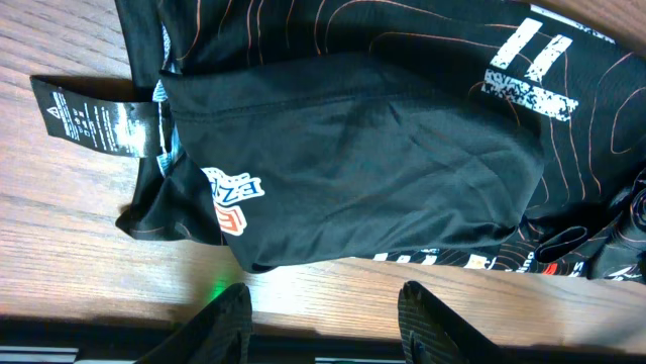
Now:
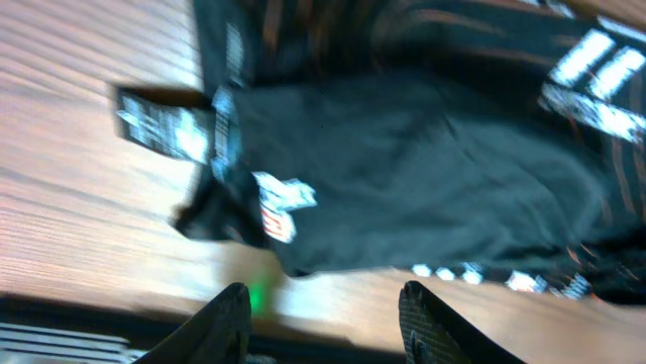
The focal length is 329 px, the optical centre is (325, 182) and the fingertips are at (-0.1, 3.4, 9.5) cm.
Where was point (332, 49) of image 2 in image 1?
[265, 32]
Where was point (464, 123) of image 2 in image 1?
[408, 108]
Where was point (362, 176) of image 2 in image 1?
[310, 164]
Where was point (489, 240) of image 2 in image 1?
[441, 223]
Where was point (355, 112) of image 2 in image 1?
[298, 99]
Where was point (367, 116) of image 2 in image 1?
[310, 103]
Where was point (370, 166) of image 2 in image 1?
[318, 154]
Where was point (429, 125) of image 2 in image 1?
[373, 111]
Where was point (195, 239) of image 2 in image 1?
[143, 238]
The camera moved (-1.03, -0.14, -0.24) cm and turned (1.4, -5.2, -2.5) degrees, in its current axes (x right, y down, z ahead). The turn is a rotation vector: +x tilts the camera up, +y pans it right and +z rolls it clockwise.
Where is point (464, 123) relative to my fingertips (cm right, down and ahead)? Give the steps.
In image 1: (408, 108)
Lens distortion: small
Corrected for the turn = (408, 108) rotated by (-1.4, 5.2, 2.5) degrees = (443, 119)
Shift in x = 443 - 464 = -21 px
Pixels from centre = 443 - 325 = 118 px
Depth = (focal length × move right - pixels from centre × move ahead) / shift = (329 × (-1.03) - 118 × (-0.24)) / (-21) = (-338.87 - (-28.32)) / (-21) = -310.55 / (-21) = 14.8 cm
Right of the camera = (x - centre x) × depth / focal length = (464 - 325) × 14.8 / 329 = 6.3 cm
Down from the camera = (y - centre y) × depth / focal length = (123 - 182) × 14.8 / 329 = -2.7 cm
From the fingertips = (right, down, depth) - fingertips = (6.3, -2.7, 14.8) - (-0.1, 3.4, 9.5) = (6.4, -6.1, 5.3) cm
Between the fingers? no
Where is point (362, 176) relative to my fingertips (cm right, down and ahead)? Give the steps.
In image 1: (310, 164)
Lens distortion: small
Corrected for the turn = (310, 164) rotated by (-1.4, 5.2, 2.5) degrees = (340, 172)
Shift in x = 340 - 362 = -22 px
Pixels from centre = 340 - 325 = 15 px
Depth = (focal length × move right - pixels from centre × move ahead) / shift = (329 × (-1.03) - 15 × (-0.24)) / (-22) = (-338.87 - (-3.6)) / (-22) = -335.27 / (-22) = 15.2 cm
Right of the camera = (x - centre x) × depth / focal length = (362 - 325) × 15.2 / 329 = 1.7 cm
Down from the camera = (y - centre y) × depth / focal length = (176 - 182) × 15.2 / 329 = -0.3 cm
From the fingertips = (right, down, depth) - fingertips = (1.7, -0.3, 15.2) - (-0.1, 3.4, 9.5) = (1.8, -3.7, 5.7) cm
Between the fingers? no
